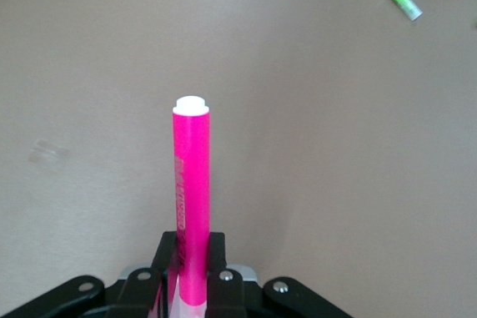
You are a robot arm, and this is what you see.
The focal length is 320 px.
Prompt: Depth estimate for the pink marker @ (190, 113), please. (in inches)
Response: 5.1 in

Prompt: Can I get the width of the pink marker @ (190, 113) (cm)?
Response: 1.4 cm

